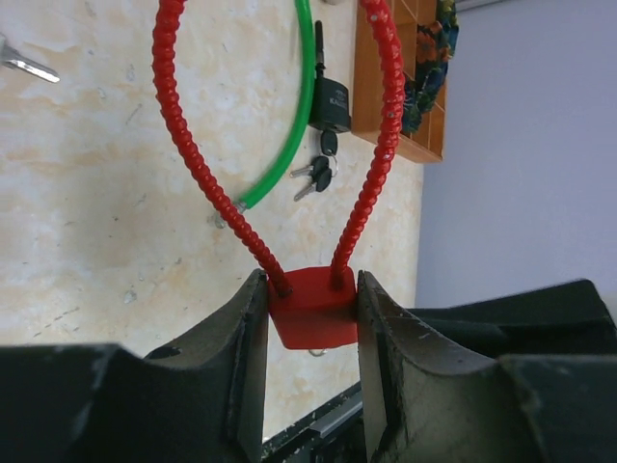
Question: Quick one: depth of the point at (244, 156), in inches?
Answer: 13.0 inches

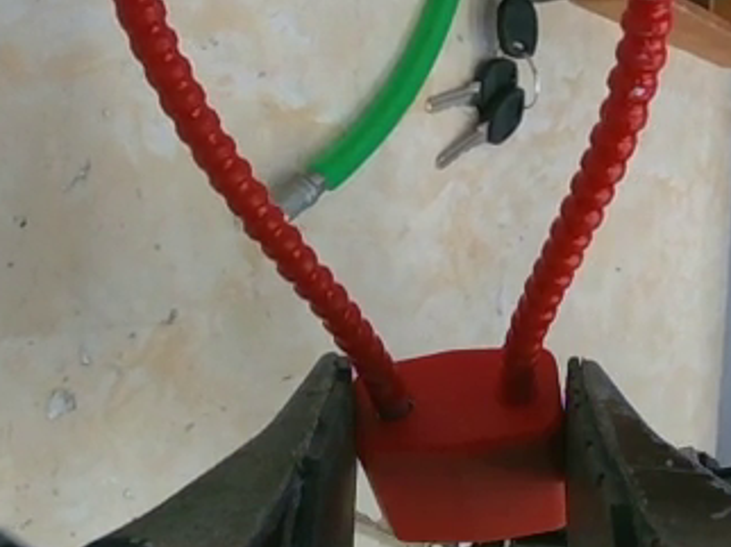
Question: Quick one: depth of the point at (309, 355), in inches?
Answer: 13.4 inches

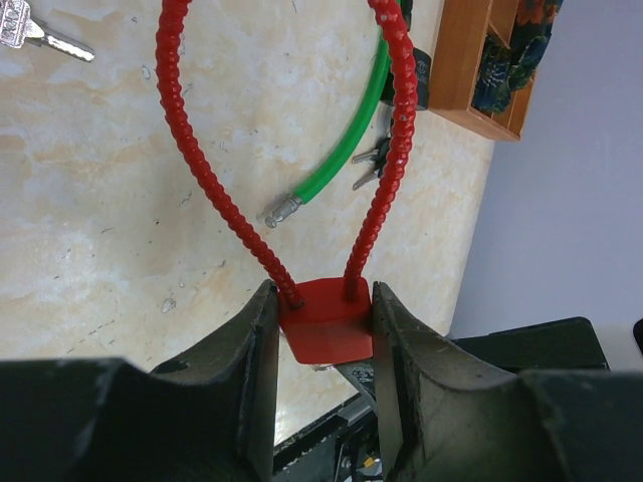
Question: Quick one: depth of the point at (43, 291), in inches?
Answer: 7.1 inches

